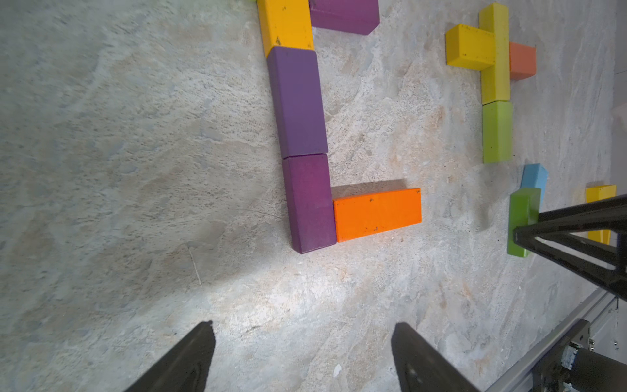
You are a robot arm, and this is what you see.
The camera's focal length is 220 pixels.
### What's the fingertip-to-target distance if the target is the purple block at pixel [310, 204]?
7 cm

